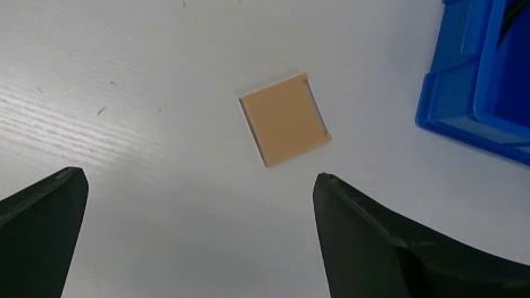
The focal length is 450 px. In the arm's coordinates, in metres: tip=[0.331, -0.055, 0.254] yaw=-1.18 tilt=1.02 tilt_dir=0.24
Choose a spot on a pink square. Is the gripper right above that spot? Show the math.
Pink square: pixel (283, 121)
Spot straight below the gripper: (142, 182)
Offset right in the picture ≈ 0.125 m
Offset up in the picture ≈ 0.056 m
Picture right, in the arm's axes = (cos(yaw), sin(yaw)) = (cos(-1.18), sin(-1.18)) = (0.381, -0.925)
Picture up, in the arm's axes = (-sin(yaw), cos(yaw)) = (0.925, 0.381)
Move = offset right · picture right + offset up · picture up = 0.125 · (0.381, -0.925) + 0.056 · (0.925, 0.381) = (0.099, -0.094) m
Goal = tip + move = (0.331, -0.055) + (0.099, -0.094) = (0.430, -0.149) m
Distance to move = √(0.099² + (-0.094)²) = 0.137 m
Lined up (within 0.02 m)? 0.137 ≥ 0.02, so no
